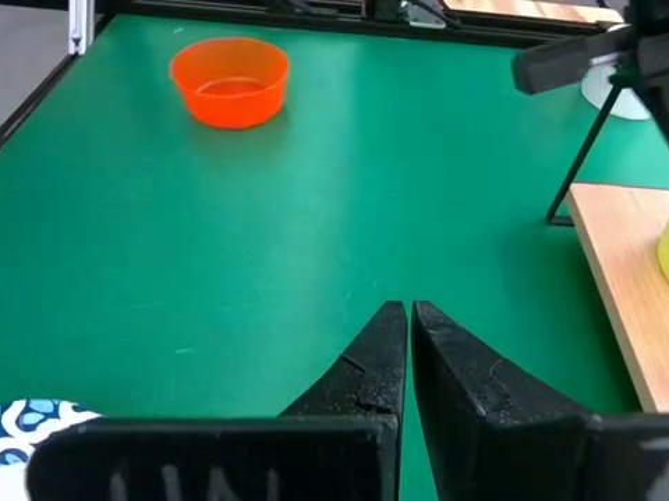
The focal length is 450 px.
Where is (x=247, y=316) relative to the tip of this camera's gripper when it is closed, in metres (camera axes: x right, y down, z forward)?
(-0.080, 0.026, 0.212)

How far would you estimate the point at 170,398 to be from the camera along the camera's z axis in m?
0.28

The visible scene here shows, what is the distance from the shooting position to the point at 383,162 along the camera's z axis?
42.8 centimetres

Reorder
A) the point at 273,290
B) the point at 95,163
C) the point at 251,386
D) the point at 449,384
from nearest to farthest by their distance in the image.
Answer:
the point at 449,384 → the point at 251,386 → the point at 273,290 → the point at 95,163

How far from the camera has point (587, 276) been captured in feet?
1.13

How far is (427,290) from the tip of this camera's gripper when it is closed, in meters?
0.23

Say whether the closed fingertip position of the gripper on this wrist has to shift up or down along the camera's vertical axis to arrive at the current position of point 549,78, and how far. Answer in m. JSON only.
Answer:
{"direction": "up", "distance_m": 0.101}

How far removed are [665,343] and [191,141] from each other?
414 millimetres

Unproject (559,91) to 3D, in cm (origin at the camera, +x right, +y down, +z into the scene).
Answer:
(26.7, -19.0, 51.7)

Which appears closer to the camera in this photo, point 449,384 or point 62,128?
point 449,384

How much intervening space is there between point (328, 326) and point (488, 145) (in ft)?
0.86

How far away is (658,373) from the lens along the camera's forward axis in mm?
245

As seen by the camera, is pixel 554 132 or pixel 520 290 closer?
pixel 520 290

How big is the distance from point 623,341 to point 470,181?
198mm

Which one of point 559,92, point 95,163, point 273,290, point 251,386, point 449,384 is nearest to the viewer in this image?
point 449,384

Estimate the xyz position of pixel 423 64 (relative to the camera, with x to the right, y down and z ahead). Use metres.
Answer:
(0.108, -0.226, 0.545)

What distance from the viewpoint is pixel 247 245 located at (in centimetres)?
36.1

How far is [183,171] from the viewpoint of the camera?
1.362 ft

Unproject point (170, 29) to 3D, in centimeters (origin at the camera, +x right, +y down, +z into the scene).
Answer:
(-19.9, -27.1, 58.1)

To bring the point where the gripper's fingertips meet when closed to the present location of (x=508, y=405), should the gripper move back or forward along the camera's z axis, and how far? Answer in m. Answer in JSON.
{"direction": "back", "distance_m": 0.048}

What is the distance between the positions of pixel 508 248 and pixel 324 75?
29.7 cm

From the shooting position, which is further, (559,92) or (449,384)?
(559,92)

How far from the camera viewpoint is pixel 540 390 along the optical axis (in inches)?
2.53

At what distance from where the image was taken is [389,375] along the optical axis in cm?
7.0

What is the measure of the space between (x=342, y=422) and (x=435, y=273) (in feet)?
1.04

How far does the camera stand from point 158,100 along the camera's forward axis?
48.4cm

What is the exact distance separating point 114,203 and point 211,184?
76 millimetres
